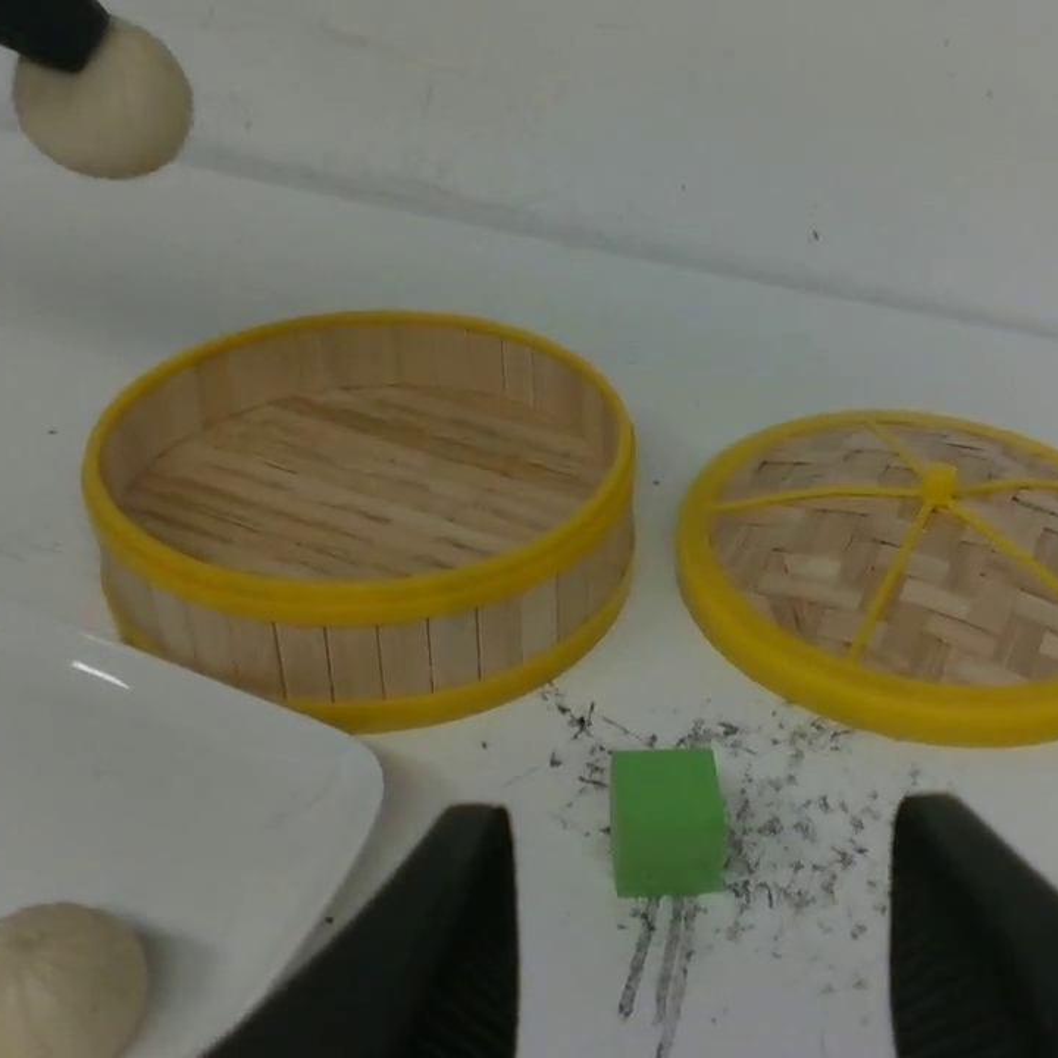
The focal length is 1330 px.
Quick check: width of the green cube at x=666, y=788 in cm?
3.7
distance camera the woven lid at x=941, y=585
In cm, please.
54.0
